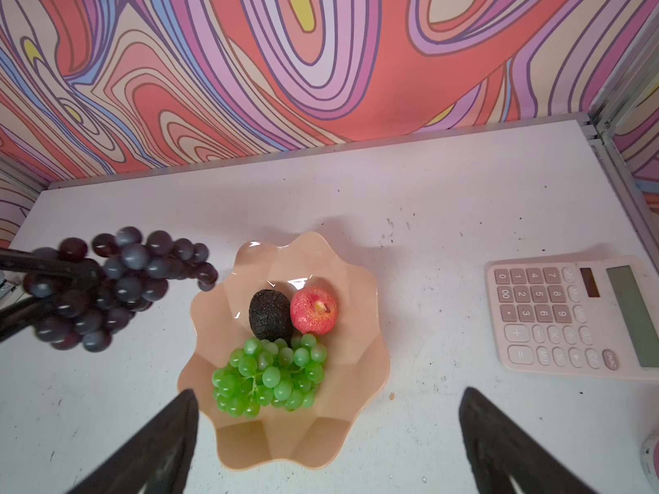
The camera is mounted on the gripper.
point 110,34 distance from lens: 42.1cm
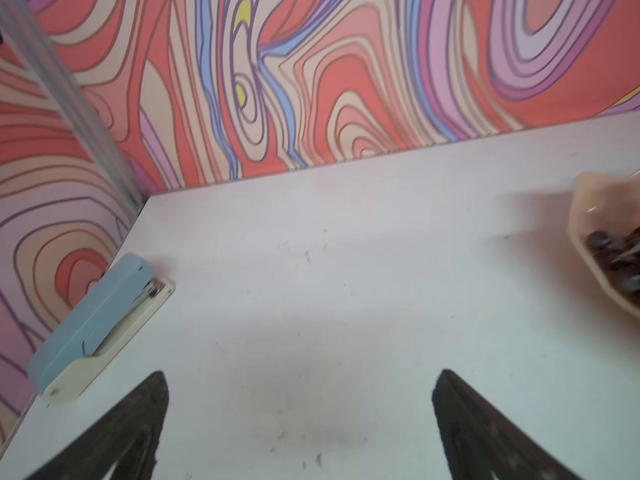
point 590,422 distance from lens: 21.8cm
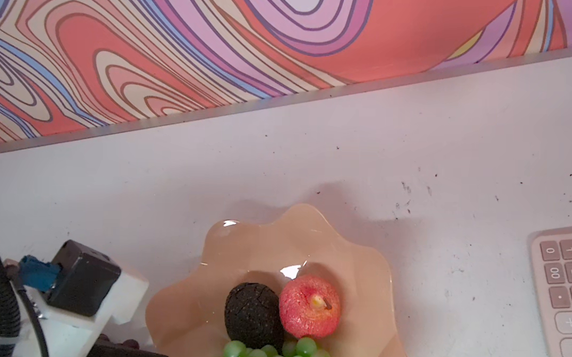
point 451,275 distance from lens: 35.2cm
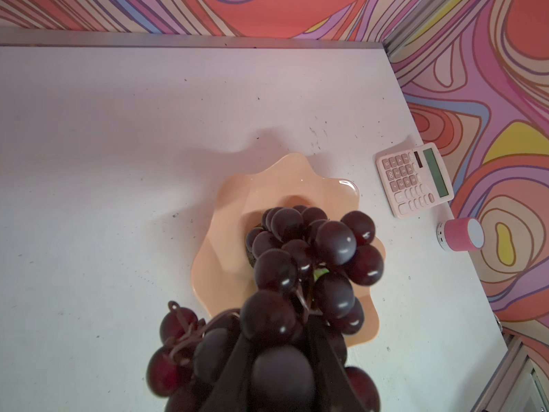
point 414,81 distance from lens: 59.3cm
